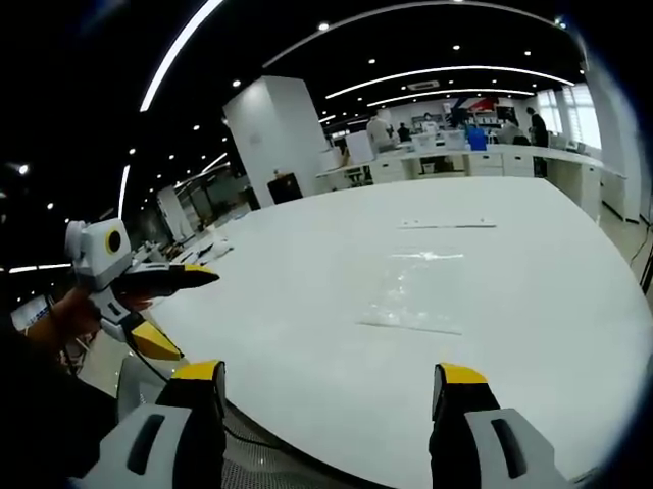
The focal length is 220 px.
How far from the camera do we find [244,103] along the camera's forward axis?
225.6 cm

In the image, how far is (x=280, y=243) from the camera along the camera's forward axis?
818mm

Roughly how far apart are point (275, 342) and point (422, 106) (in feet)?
21.975

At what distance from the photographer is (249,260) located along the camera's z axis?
2.540 ft

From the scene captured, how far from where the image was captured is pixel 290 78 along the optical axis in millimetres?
2281

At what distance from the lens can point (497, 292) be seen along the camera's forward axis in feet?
0.931

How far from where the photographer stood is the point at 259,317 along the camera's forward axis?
0.446 meters

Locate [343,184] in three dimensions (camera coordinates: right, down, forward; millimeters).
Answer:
(244, -1162, 3124)

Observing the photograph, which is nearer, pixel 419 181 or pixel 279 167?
pixel 419 181

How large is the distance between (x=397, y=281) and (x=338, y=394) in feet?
0.812

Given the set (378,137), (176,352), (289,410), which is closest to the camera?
(176,352)

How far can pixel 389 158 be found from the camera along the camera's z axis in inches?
84.91

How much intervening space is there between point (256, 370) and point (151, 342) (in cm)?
22.3

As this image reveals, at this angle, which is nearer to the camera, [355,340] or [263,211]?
[355,340]

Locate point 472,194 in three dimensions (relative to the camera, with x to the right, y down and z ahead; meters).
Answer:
(0.582, -0.269, 0.686)

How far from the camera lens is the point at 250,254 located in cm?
83.1

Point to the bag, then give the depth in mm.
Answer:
[415,295], 359 mm

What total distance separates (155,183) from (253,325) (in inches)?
256.61
